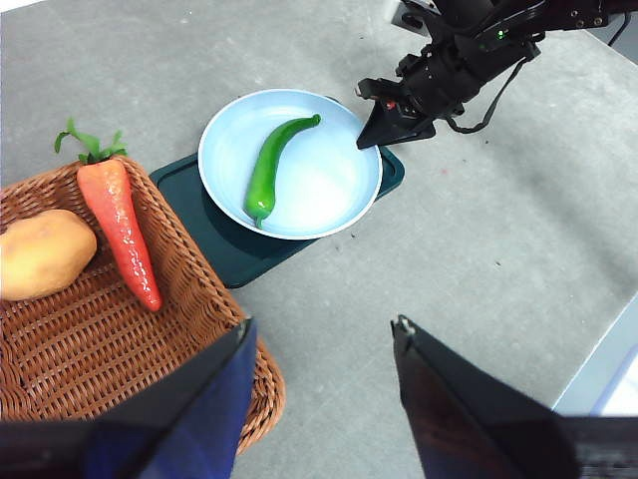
Q: In a 1x2 grid whose cells are indexed by decreasing x, which cell contains the rounded yellow-brown potato, column 1 or column 0?
A: column 1
Q: After spinning the image a full circle, would the rounded yellow-brown potato lie right or left of centre?
A: left
Q: Would the rough woven wicker basket at (83, 346) be cut away before the middle if you cropped the photo bit by bit from its left side?
A: yes
Q: Suppose the image were accidentally flipped top-to-bottom. On which side of centre would the rough woven wicker basket at (83, 346) then be, right or left?
A: left
